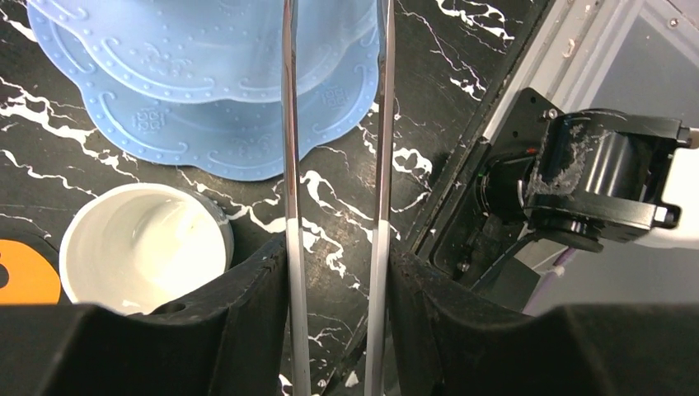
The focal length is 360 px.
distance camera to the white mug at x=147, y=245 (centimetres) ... 28
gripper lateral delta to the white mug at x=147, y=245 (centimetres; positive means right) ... -15
